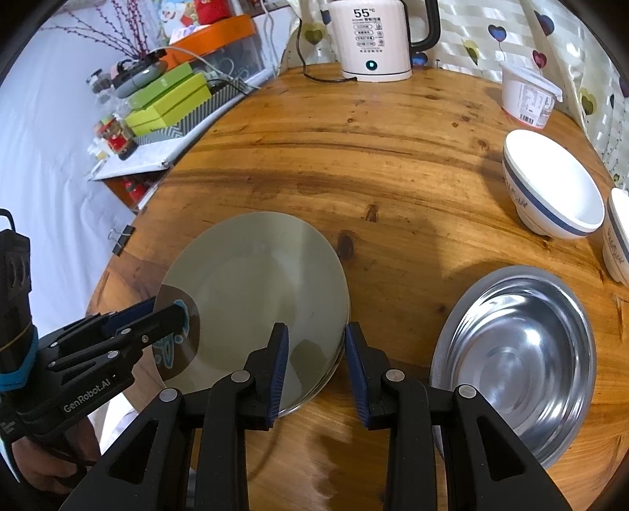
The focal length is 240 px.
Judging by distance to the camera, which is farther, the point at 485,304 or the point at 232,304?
the point at 232,304

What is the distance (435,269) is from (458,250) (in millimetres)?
28

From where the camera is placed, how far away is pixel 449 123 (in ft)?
0.79

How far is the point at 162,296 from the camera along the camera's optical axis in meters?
0.16

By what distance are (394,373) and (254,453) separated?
124mm

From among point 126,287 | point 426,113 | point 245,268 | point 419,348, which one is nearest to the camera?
point 419,348

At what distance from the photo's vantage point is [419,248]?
171mm

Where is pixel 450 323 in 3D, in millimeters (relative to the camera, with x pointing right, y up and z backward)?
(68, -28, -105)

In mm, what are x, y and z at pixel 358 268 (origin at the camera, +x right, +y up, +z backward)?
(33, -1, -176)

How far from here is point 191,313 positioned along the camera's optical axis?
16.0cm

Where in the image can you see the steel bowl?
(514,361)

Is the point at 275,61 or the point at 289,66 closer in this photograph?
the point at 289,66

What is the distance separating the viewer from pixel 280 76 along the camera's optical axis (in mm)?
469

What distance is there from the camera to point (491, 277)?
10.9cm

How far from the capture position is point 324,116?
296mm

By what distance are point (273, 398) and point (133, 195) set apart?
3.598 feet

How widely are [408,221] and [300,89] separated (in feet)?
1.25

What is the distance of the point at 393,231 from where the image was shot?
0.603 feet
